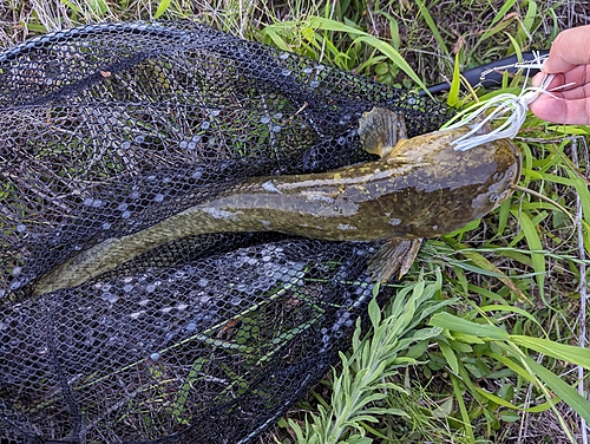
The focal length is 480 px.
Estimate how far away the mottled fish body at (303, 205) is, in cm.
37.6
